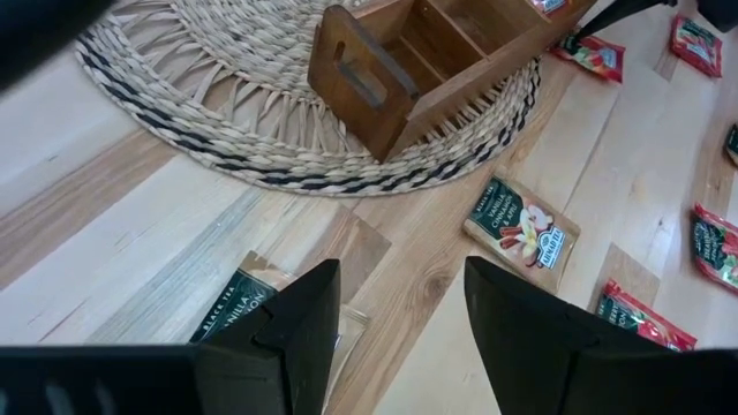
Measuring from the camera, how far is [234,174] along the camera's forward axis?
216mm

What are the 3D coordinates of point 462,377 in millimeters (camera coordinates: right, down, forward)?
(52, 94, 210)

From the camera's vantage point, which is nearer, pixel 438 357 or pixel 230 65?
pixel 438 357

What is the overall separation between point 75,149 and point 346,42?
157 millimetres

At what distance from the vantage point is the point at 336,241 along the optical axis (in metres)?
0.220

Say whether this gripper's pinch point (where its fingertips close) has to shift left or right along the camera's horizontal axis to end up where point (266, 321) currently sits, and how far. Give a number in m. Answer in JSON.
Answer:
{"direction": "left", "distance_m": 0.029}

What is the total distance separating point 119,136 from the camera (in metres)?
0.208

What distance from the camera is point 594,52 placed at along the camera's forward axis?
35.1cm

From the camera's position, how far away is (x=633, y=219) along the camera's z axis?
0.292m

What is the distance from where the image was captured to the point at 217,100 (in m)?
0.230

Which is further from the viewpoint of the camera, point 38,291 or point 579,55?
point 579,55

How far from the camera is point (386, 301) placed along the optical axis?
0.705 feet

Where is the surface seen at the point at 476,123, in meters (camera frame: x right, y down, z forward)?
(0.079, -0.065, 0.279)

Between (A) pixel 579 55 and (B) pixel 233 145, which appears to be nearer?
(B) pixel 233 145

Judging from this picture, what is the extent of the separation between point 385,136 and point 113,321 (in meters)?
0.169

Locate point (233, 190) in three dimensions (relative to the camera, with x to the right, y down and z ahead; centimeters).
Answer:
(-7.9, -1.2, 21.5)

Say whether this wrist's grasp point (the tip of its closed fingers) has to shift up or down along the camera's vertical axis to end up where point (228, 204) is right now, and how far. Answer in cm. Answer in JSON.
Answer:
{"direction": "up", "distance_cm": 2.3}

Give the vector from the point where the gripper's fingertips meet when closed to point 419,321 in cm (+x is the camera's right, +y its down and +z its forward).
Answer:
(1.8, 4.4, 10.6)

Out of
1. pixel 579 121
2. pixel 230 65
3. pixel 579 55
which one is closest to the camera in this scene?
pixel 230 65

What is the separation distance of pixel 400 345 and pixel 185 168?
157 millimetres

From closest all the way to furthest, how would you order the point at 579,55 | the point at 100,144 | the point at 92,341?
the point at 92,341 → the point at 100,144 → the point at 579,55

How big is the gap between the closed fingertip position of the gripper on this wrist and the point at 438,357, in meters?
0.123

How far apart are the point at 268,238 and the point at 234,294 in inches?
1.39

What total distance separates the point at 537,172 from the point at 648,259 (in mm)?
107

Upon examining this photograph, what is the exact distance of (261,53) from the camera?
25.1 centimetres

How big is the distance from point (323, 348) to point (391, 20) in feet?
0.750

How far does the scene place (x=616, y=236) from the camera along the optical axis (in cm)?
28.0
